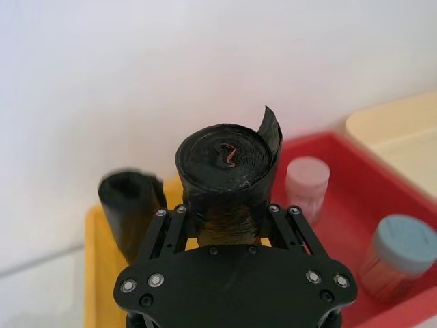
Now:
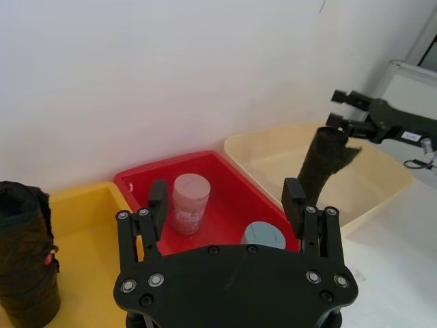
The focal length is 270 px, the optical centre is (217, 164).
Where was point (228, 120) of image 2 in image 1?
[350, 93]
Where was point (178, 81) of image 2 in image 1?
[287, 54]
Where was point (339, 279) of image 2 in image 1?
on the gripper
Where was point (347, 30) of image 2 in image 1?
out of view
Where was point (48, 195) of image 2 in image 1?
[161, 181]
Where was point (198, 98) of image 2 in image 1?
[311, 71]
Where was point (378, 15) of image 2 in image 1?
out of view
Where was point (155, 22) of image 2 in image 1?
out of view
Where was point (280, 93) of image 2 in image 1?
[425, 50]
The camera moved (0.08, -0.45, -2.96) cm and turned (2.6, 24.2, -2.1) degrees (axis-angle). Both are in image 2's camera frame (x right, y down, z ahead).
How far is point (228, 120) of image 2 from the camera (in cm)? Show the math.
Same point in image 1: (350, 93)
Lens distortion: small
Corrected for the turn = (350, 93) rotated by (-2.6, -24.2, 2.1) degrees = (228, 115)
Shift in y = 115 - 120 = -5 px, too small to triangulate
Depth ≈ 49.3 cm
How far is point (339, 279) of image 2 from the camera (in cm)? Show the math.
Same point in image 1: it moves with the camera, so can't triangulate
Depth ≈ 10.7 cm
